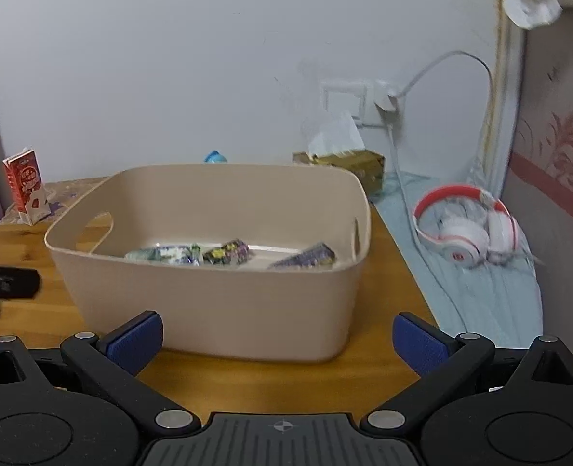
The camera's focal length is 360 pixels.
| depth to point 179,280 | 10.0 in |
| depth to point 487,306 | 20.0 in |
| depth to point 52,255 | 10.7 in |
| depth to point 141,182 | 17.2 in |
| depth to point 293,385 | 11.6 in |
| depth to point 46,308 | 14.4 in |
